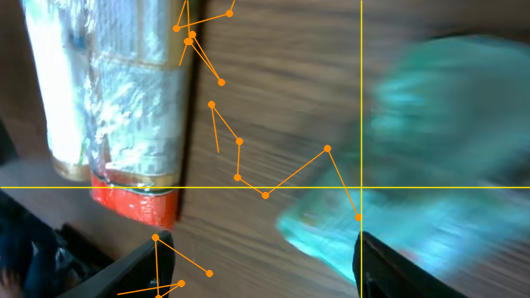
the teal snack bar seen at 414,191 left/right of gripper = Right.
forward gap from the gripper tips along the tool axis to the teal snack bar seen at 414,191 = 3.7 cm.
